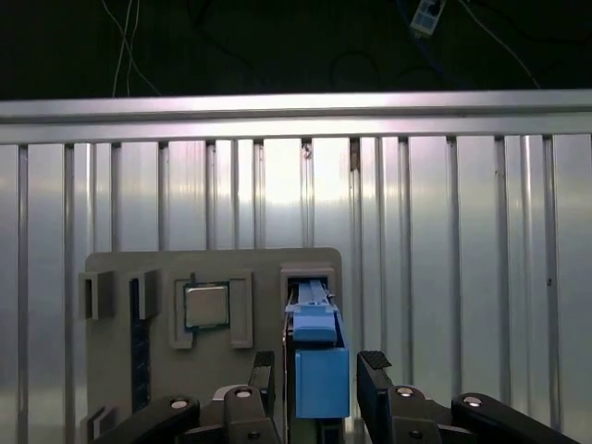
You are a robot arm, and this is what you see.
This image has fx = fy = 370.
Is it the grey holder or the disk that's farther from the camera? the grey holder
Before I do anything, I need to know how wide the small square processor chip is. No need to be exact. 3 cm
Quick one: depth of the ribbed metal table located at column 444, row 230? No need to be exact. 30 cm
